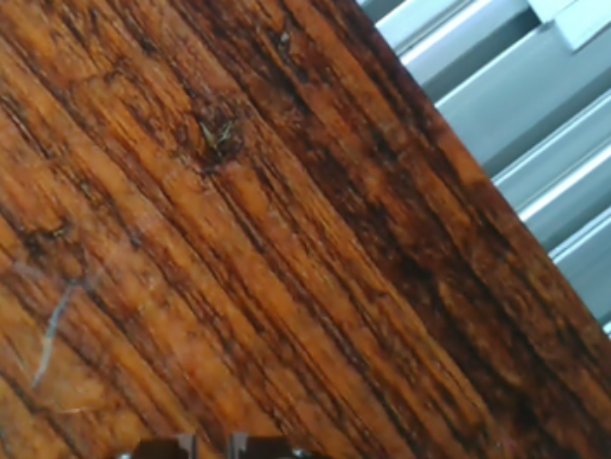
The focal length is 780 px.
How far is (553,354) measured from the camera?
32.9 centimetres

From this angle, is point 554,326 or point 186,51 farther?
point 554,326

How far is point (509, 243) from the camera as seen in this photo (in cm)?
32.4

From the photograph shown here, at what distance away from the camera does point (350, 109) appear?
1.022 ft

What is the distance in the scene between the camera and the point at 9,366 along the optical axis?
294 mm

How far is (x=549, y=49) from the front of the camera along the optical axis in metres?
0.323

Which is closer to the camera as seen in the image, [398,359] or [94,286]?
[94,286]

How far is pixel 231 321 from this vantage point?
1.010 ft

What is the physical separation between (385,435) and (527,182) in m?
0.116

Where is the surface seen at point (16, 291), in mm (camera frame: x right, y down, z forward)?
(-111, 24, 293)

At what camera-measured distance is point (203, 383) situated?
307mm

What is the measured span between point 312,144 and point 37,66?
11.0cm

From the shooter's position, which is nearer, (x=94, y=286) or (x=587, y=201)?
(x=94, y=286)

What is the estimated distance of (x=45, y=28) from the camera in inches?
11.45

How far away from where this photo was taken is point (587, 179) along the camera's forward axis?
32.8 cm

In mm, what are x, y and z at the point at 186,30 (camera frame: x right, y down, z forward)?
(-46, -77, 299)

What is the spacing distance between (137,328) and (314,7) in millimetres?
143

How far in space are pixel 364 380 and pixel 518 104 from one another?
0.126 meters

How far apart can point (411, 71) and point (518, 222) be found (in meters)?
0.074

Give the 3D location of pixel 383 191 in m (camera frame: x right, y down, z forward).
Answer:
(0.031, -0.015, 0.315)

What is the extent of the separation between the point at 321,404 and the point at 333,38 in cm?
14.5
